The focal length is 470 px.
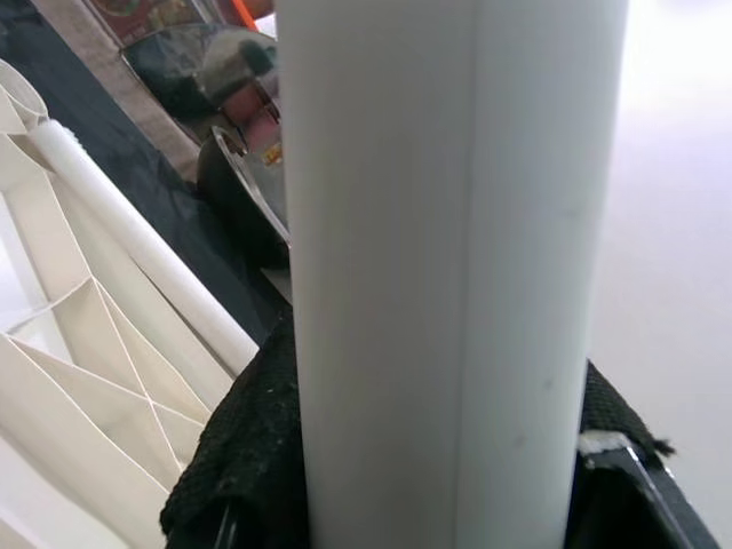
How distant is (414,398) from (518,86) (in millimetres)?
36

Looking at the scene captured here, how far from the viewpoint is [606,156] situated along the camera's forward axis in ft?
0.185

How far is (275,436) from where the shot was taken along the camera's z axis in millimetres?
60

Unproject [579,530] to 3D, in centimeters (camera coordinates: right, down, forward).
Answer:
(2.8, 3.3, 6.1)

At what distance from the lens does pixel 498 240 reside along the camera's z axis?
0.175 ft

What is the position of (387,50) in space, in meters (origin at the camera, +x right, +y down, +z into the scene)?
(0.002, -0.023, 0.049)

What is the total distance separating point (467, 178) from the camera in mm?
52

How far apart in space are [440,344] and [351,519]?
2.5cm

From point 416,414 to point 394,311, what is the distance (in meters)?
0.012

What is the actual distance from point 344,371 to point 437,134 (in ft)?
0.093

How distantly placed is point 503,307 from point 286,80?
0.123 ft

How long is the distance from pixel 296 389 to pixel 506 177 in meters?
0.039

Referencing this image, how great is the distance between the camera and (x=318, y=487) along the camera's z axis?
61mm

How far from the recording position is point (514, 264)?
5.4cm

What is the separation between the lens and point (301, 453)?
6.1 cm

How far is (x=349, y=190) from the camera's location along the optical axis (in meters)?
0.054

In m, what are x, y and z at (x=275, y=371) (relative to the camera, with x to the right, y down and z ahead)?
(-0.013, 0.014, 0.068)

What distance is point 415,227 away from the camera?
0.053 metres
